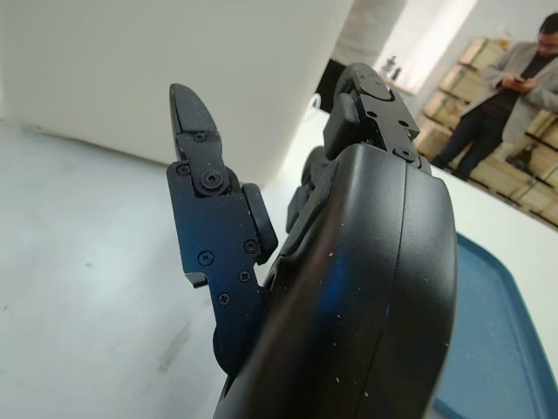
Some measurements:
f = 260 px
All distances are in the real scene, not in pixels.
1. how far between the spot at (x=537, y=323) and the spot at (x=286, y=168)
0.306 m.
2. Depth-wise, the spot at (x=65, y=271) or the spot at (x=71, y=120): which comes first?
The spot at (x=65, y=271).
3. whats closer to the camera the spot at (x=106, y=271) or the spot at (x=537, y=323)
The spot at (x=106, y=271).
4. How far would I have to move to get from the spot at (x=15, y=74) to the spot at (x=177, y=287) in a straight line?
0.191 m.
